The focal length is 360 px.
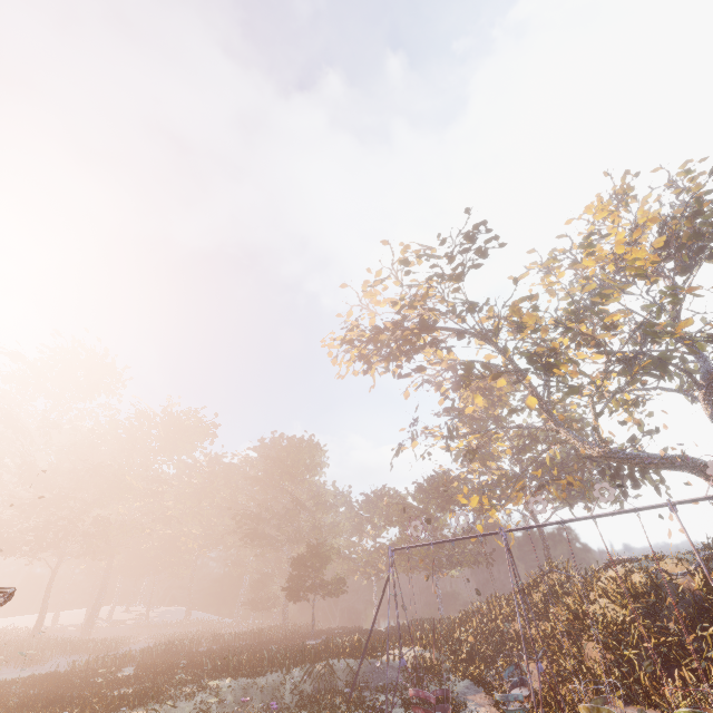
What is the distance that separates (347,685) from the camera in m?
18.2

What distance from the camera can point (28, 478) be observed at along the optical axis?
46.2 meters

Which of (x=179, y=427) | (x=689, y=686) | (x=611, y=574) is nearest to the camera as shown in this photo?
(x=689, y=686)

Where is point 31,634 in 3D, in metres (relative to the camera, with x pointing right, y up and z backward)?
(-37.75, -32.31, -41.44)

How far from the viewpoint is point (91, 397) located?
57.8m

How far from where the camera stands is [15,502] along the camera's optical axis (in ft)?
151

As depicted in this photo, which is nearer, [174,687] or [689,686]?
[689,686]

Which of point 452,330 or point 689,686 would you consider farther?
point 452,330

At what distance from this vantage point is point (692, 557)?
18875 millimetres

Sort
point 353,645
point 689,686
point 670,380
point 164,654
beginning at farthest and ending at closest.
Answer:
point 164,654 > point 353,645 > point 670,380 > point 689,686

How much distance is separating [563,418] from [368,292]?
1511cm

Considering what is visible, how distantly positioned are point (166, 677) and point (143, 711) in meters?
7.06

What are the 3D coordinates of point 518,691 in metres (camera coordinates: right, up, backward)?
(6.64, -13.70, -14.59)

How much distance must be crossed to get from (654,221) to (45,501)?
70193 millimetres

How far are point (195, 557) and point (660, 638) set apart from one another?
8301cm

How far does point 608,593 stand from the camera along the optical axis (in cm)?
2067

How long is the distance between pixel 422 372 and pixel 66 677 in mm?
30609

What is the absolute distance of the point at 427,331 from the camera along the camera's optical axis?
87.7 feet

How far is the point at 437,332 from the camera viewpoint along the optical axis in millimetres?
28766

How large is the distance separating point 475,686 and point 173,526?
203 ft

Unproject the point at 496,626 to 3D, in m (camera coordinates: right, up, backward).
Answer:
(10.07, -19.45, -25.67)

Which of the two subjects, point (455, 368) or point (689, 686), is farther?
point (455, 368)

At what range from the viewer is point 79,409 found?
57.1m
